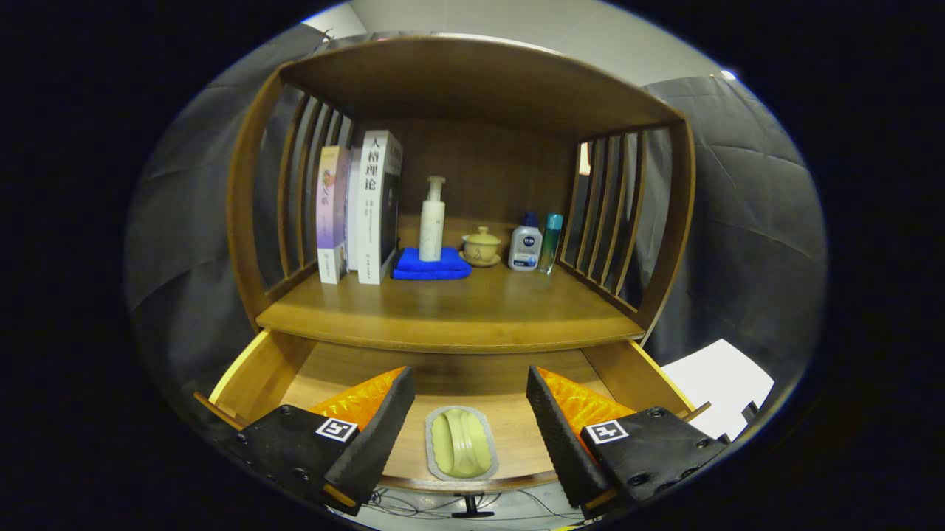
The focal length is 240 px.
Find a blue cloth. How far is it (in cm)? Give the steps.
Location: (411, 270)
Edge pixels: (396, 264), (466, 263)
Size in pixels = √((466 − 396)² + (264 − 263)²) = 70 px
Physical size ≈ 11.8 cm
Distance = focal length × physical size / size in pixels = 240 × 11.8 / 70 = 40.5 cm
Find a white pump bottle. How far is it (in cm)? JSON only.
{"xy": [434, 207], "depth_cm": 41.0}
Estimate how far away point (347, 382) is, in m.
0.264
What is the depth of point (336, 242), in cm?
31.1
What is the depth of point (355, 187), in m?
0.316
